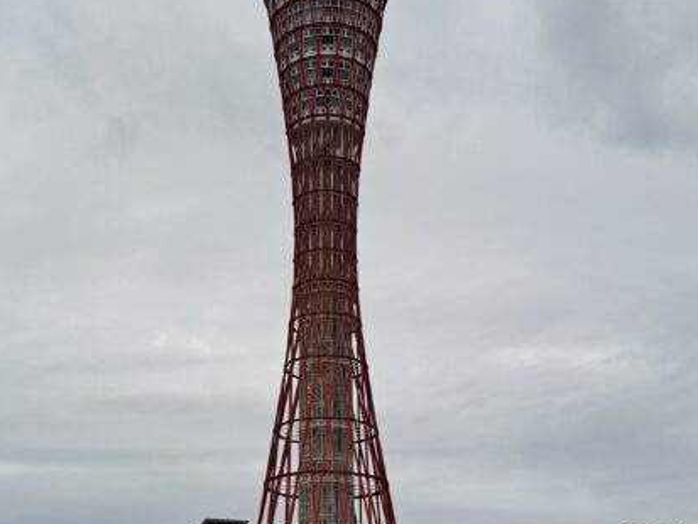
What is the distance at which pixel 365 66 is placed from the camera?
5272cm

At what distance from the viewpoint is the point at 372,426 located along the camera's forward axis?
49263 mm

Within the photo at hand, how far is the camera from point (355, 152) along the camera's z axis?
5136 centimetres

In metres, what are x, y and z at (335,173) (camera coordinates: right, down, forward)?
(-0.64, -3.79, 50.99)

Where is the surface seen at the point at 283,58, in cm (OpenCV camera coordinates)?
(-300, -907, 5310)

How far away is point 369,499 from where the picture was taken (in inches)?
1935

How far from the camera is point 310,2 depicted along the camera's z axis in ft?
174

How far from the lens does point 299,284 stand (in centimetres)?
5069

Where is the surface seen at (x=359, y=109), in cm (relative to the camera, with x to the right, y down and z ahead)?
(37, -661, 5175)

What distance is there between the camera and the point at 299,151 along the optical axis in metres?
51.3

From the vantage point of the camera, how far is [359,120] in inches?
2032

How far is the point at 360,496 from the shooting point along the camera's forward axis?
49130 millimetres
